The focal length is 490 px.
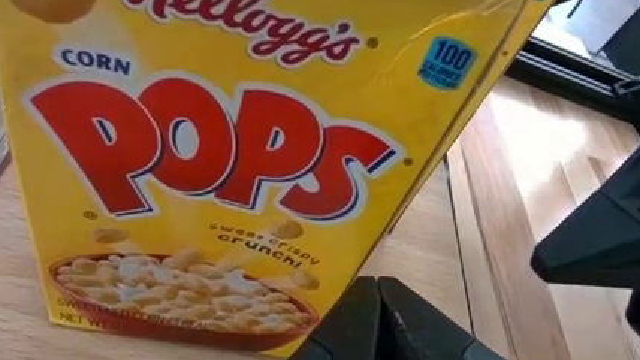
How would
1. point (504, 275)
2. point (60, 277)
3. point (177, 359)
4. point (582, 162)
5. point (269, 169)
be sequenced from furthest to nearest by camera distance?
point (582, 162)
point (504, 275)
point (177, 359)
point (60, 277)
point (269, 169)

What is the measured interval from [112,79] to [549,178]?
34.6 centimetres

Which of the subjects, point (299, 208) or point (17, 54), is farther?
point (299, 208)

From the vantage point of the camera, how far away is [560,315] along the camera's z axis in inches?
10.55

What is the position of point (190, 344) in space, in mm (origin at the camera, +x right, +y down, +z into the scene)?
(-49, 63, 182)

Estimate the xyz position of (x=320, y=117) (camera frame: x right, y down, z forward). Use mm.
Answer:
(0, -13, 104)

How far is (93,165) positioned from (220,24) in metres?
0.051

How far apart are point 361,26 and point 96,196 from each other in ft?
0.262

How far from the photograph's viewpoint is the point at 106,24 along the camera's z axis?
9.3 centimetres

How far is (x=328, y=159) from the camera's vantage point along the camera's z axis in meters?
0.112

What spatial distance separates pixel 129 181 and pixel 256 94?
0.043 m

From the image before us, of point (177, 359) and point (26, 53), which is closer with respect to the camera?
point (26, 53)

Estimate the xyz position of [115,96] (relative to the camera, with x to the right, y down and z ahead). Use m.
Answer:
(-0.042, -0.017, 0.104)

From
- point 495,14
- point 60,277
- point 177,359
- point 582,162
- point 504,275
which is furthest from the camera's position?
point 582,162

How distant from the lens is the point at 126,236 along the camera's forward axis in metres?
0.136

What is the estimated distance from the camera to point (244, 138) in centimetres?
11.0

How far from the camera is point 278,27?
92mm

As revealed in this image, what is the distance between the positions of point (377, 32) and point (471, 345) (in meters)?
0.057

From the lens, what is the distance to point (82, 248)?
14.1cm

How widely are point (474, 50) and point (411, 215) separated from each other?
198 mm

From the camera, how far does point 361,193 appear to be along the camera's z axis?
0.118m

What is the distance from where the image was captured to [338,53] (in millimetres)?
94

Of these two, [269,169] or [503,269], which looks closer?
[269,169]
